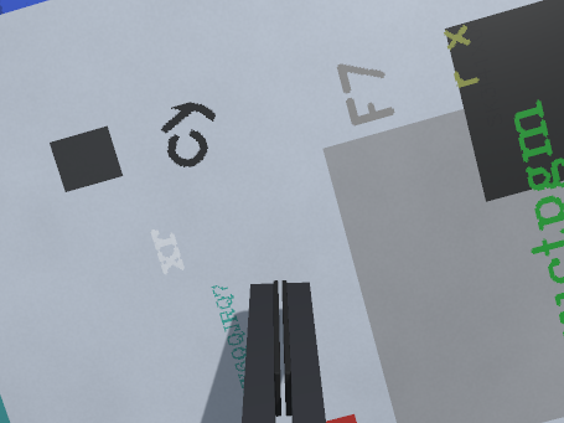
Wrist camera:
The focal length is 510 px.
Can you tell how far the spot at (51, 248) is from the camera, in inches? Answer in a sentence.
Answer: Relative to the camera, the spot at (51, 248) sits at a depth of 4.7 inches.
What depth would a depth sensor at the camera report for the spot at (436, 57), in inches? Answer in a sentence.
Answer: The camera's distance to the spot at (436, 57) comes out to 4.5 inches.
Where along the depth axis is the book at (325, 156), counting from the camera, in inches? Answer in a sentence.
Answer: The book at (325, 156) lies at roughly 4.6 inches from the camera.
